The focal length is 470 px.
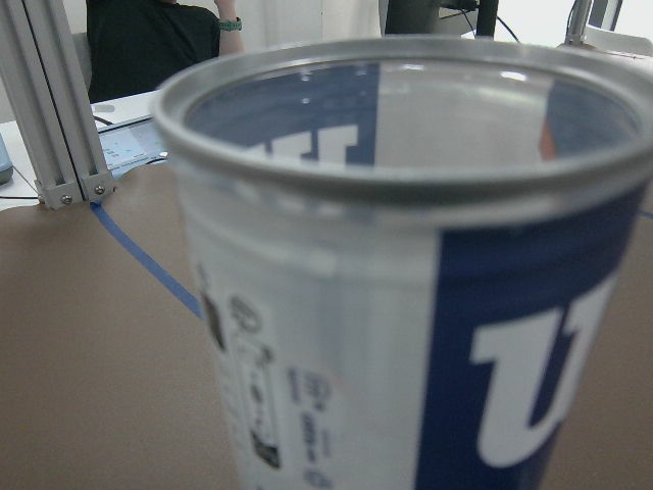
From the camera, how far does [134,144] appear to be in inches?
32.22

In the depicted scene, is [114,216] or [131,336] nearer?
[131,336]

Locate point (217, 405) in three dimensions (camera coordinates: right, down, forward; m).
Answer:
(-0.065, 0.094, 0.281)

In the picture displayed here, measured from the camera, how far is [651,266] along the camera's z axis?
1.294 ft

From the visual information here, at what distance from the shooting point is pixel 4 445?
259mm

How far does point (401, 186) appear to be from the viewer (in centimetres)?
10.6

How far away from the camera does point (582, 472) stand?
245 millimetres

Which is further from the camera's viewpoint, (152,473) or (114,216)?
(114,216)

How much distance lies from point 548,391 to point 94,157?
0.465 m

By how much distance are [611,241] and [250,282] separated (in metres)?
0.127

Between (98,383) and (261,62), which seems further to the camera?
(98,383)

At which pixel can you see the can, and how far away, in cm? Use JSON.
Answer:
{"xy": [409, 306], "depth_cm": 10.7}

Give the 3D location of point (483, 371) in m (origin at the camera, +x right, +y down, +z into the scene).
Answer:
(0.041, 0.032, 0.123)

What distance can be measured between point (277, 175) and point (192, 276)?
0.301 metres

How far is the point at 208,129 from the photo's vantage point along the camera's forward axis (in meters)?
0.157

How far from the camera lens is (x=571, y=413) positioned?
0.275 metres

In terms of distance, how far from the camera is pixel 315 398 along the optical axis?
0.376 feet
